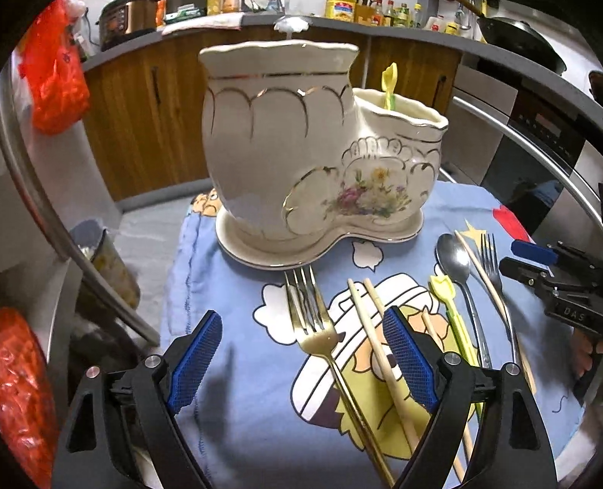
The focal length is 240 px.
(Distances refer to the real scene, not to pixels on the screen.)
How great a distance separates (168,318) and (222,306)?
0.041 metres

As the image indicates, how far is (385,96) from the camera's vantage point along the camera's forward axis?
161 mm

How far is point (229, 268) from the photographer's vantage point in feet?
0.582

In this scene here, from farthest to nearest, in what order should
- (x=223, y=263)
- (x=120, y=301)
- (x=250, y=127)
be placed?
(x=120, y=301) → (x=223, y=263) → (x=250, y=127)

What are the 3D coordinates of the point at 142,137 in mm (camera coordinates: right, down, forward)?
(-645, -440, 730)

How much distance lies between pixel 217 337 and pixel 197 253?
3.61 inches

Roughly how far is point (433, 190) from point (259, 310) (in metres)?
0.250

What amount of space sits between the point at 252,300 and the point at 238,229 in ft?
0.174

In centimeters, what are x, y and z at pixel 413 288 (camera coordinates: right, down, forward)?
(9.2, 3.6, 17.7)

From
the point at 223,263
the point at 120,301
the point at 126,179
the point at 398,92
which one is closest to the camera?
the point at 223,263

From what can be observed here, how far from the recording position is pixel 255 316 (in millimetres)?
155

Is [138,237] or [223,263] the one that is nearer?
[223,263]

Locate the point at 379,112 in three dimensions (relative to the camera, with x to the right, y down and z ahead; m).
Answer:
(0.046, -0.079, 0.119)

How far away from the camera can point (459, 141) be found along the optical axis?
1.618ft

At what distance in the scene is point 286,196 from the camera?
11.9 centimetres

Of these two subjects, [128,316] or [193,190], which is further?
[193,190]

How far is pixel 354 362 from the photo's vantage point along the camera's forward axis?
137 mm

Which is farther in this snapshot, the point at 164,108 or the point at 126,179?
the point at 126,179

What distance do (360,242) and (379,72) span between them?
2.903 feet

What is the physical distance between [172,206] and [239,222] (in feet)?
3.377

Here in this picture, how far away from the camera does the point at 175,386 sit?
0.059 meters

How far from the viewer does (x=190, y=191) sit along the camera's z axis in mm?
1022

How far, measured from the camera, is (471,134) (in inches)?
17.53
